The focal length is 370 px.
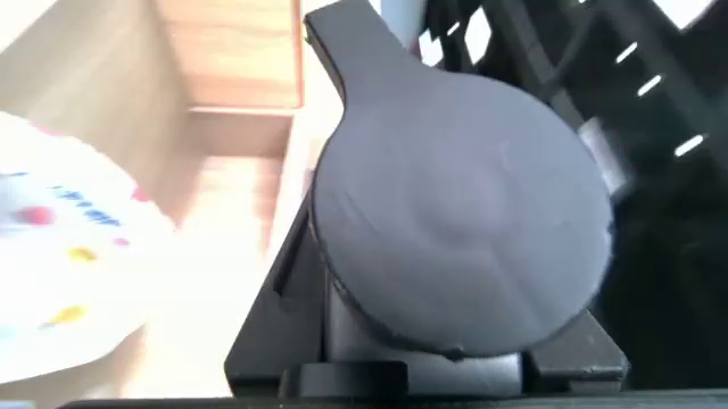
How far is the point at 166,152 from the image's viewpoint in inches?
29.08

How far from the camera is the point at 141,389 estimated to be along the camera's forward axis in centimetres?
59.5

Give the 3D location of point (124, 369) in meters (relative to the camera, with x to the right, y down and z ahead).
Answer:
(-0.401, 0.285, 0.616)

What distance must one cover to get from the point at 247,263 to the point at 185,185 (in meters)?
0.249

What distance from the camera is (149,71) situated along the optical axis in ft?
2.131

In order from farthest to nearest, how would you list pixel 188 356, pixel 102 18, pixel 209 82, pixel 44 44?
pixel 209 82, pixel 188 356, pixel 102 18, pixel 44 44

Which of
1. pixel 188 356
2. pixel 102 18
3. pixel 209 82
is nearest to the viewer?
pixel 102 18

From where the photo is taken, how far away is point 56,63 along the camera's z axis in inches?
17.25

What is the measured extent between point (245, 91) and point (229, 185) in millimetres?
225

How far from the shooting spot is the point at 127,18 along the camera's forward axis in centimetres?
57.5

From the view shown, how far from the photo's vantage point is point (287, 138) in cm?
87.9

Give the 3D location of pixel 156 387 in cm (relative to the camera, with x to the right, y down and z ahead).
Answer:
(-33.9, 30.8, 60.2)

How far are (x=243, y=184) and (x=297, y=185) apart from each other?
282 millimetres

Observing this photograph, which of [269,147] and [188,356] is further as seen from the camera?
[269,147]

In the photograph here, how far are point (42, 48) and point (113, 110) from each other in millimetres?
141

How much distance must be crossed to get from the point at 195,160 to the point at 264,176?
0.559 ft

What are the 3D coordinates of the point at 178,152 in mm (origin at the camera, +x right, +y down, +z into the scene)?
(-397, -106, 793)

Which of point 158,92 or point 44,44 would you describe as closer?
point 44,44

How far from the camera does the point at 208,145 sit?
894 millimetres

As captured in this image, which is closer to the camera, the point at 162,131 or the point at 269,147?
the point at 162,131

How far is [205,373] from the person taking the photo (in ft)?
2.063

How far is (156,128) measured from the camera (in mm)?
690

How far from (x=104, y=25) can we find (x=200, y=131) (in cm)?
34.9
